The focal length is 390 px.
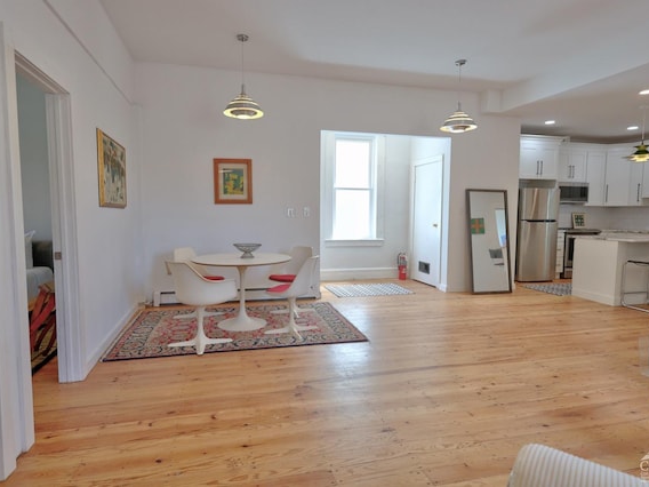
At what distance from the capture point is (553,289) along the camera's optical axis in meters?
6.06

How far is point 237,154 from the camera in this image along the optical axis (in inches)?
192

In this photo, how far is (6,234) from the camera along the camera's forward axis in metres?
1.77

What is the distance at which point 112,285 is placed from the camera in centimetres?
352

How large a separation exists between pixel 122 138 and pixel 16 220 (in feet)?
8.24

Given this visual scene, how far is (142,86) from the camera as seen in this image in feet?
14.9

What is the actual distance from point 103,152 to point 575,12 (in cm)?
419

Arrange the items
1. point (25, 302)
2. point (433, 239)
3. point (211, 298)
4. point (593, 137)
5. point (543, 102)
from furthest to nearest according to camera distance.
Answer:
point (593, 137)
point (433, 239)
point (543, 102)
point (211, 298)
point (25, 302)

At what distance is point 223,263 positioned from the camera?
3.49m

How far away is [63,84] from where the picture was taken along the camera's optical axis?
2.47 m

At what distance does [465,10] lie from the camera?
3.33m

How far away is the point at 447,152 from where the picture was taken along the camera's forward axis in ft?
19.0

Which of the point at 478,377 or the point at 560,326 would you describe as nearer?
the point at 478,377

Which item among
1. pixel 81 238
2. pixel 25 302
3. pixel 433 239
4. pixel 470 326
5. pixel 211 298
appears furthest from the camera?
pixel 433 239

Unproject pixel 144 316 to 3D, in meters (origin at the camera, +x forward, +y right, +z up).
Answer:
(4.27, -2.00, -0.80)

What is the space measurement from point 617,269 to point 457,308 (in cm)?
209

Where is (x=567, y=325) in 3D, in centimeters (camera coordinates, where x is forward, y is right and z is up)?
(419, 258, -87)

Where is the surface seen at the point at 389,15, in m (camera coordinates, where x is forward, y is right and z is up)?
(3.41, 0.56, 1.99)

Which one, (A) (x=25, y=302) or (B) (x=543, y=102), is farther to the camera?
(B) (x=543, y=102)

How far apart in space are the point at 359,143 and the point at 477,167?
6.50 feet

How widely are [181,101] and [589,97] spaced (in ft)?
16.3

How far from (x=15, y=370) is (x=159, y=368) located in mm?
1166

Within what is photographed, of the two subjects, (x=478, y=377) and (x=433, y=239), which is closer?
(x=478, y=377)
